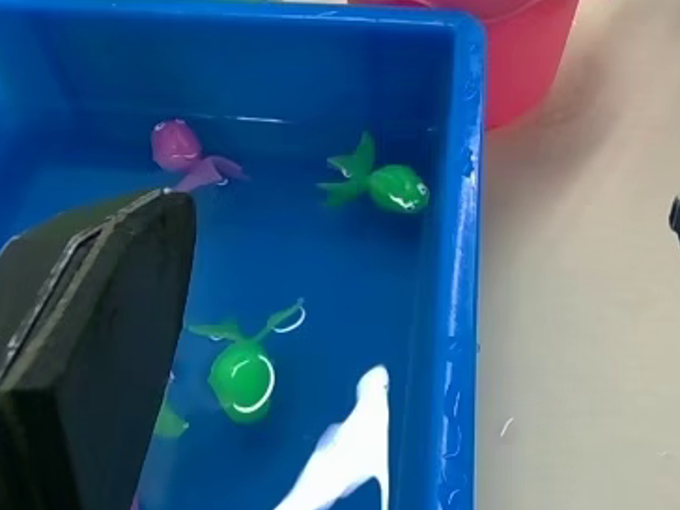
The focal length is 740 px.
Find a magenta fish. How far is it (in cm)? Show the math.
Pixel: (178, 152)
Endpoints: (152, 133), (216, 184)
Apparent size = √((216 − 152)² + (184 − 133)²) = 82 px
Real size ≈ 3.0 cm
Distance = focal length × real size ÷ apparent size = 740 × 3.0 ÷ 82 = 27.1 cm
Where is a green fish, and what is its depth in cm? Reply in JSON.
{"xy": [393, 185], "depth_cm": 25.5}
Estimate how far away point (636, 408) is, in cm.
23.4
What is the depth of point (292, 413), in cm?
21.9
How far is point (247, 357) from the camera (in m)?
0.219
